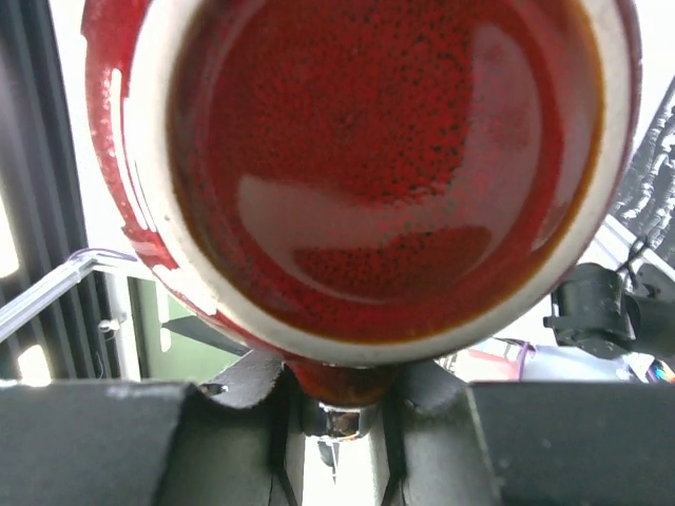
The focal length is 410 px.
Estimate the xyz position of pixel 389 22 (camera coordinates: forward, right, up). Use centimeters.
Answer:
(6.3, 0.7, 3.6)

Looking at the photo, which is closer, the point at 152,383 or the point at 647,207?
the point at 152,383

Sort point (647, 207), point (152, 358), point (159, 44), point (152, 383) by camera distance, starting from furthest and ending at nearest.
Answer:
point (152, 358) > point (647, 207) > point (159, 44) > point (152, 383)

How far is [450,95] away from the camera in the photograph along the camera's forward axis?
0.068 meters

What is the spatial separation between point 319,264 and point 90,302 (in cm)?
318.3

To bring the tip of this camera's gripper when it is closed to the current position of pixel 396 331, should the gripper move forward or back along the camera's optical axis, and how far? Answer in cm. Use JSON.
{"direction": "back", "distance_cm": 7.1}

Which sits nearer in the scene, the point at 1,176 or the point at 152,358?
the point at 1,176

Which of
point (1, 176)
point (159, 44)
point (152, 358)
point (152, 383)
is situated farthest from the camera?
point (152, 358)

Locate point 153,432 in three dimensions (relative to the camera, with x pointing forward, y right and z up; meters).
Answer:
(0.032, -0.015, -0.014)

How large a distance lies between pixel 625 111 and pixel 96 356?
3421mm

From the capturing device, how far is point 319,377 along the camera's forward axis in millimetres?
92

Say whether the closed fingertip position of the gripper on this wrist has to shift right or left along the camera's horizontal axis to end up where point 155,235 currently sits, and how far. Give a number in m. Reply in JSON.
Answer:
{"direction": "left", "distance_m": 0.030}

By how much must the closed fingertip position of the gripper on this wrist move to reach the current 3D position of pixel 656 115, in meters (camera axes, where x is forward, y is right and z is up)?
(0.402, 0.427, 0.211)

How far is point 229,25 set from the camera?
0.201 ft

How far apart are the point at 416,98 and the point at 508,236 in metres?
0.031

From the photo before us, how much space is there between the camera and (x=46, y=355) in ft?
8.554

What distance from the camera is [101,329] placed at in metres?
2.874

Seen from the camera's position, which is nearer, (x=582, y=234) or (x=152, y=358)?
(x=582, y=234)

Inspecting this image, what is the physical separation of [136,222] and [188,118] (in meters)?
0.021

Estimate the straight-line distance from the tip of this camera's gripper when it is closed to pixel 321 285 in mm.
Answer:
73

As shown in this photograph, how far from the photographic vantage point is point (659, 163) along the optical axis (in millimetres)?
530

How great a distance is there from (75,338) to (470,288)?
3244 millimetres

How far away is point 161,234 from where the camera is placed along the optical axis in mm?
71

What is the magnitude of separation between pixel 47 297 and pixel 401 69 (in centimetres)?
92.2

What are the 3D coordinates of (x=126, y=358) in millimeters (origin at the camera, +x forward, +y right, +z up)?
(3033, -1597, -751)

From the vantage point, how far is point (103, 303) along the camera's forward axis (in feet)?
9.412

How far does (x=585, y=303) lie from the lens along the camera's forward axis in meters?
0.415
